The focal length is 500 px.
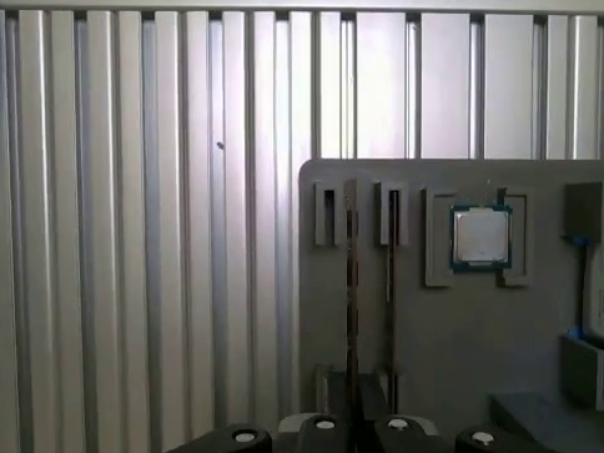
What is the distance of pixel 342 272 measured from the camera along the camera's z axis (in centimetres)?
29.1

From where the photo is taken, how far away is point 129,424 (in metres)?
0.302

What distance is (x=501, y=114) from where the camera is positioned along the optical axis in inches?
11.70

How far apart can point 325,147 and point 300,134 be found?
0.67 inches

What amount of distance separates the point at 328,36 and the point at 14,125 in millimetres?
195

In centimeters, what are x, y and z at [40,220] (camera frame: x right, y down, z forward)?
(-15.6, -0.4, 29.7)

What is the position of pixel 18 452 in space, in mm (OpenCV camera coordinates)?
(-173, 138, 300)

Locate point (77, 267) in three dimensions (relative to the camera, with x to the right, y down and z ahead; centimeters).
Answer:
(-13.4, 2.5, 29.9)

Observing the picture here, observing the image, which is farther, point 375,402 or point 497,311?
point 497,311

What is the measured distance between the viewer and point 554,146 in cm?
29.8

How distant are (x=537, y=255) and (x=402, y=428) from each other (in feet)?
0.721

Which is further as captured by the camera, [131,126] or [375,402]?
[131,126]

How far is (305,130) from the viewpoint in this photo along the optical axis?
29.7 cm

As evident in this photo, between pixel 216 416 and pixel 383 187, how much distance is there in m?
0.171

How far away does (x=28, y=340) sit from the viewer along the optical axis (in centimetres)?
30.0

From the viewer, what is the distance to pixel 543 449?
9.6cm

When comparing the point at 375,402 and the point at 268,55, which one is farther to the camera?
the point at 268,55

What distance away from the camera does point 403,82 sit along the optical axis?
0.972 ft

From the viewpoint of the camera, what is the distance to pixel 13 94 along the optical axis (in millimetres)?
297

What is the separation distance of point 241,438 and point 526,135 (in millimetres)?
264

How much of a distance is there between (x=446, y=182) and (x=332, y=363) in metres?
0.127
